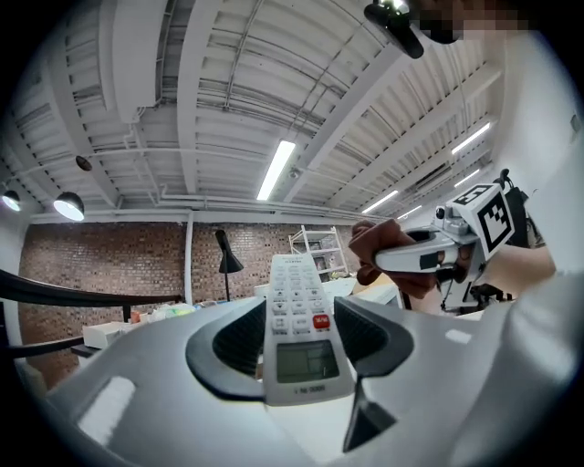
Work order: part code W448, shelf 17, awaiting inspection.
**Camera-to-point at (388, 245) range in m?**
0.15 metres

**what is distance of the spot at (171, 214) to the camera
[m]**
2.17 metres

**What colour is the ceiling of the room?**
The ceiling is white.

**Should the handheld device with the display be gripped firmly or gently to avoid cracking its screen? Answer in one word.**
Gently

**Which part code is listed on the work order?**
Part code W448

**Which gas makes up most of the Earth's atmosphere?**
Nitrogen makes up most of the Earth's atmosphere.

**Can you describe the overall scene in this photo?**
A fisheye view shows a gripper with dark, ribbed fingers holding an object in a large indoor room with a white beamed ceiling and brick walls. Long light fixtures glow overhead, and a black lamp stands near the far wall. On the right, a hand holds another device that carries a black-and-white square marker.

**Quick one: depth of the spot at (214, 160) in m?**
1.97 metres

